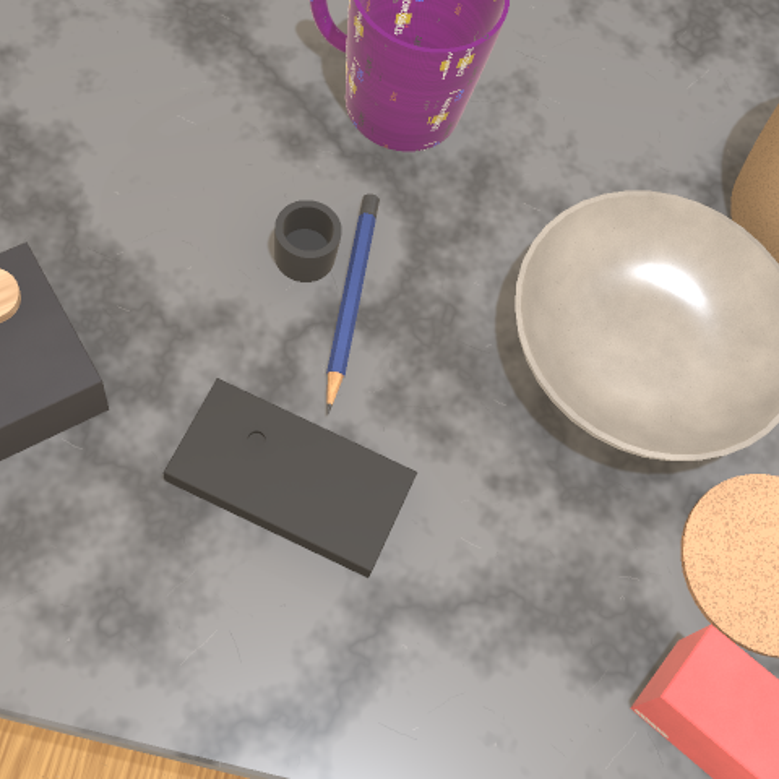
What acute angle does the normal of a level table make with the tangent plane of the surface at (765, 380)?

About 41 deg.

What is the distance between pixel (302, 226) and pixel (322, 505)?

About 0.162 m.

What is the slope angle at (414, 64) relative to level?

About 87 deg.

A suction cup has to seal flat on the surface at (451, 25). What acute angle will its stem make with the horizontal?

About 5 deg.

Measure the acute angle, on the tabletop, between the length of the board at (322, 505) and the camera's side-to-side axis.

About 24 deg.

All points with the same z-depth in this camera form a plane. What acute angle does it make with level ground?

About 25 deg.

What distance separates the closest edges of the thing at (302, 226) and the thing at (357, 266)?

About 0.008 m.

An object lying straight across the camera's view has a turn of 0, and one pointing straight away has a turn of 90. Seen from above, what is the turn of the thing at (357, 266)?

About 81 deg.

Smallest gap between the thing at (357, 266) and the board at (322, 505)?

About 0.011 m.

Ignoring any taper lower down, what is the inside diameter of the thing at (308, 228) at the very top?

About 0.027 m.

